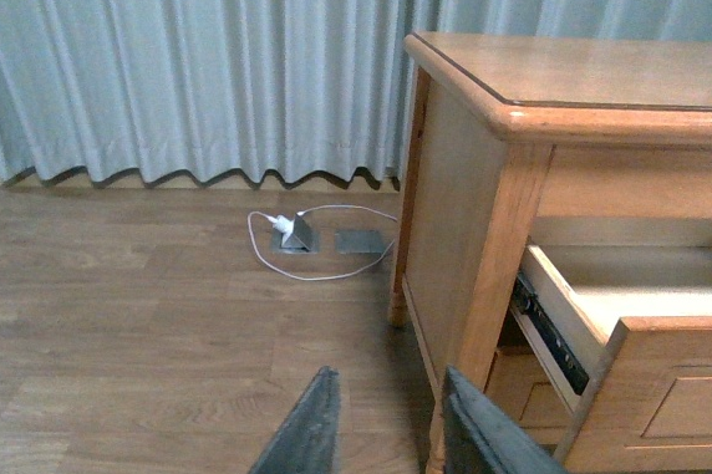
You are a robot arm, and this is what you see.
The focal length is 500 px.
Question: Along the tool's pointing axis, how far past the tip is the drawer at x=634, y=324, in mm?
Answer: roughly 168 millimeters

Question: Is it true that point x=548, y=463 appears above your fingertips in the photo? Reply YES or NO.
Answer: NO

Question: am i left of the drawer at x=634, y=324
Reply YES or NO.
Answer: YES

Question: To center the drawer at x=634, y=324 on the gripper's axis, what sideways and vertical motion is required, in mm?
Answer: right: 171 millimeters and down: 96 millimeters

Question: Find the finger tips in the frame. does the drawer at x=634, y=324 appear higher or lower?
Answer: higher

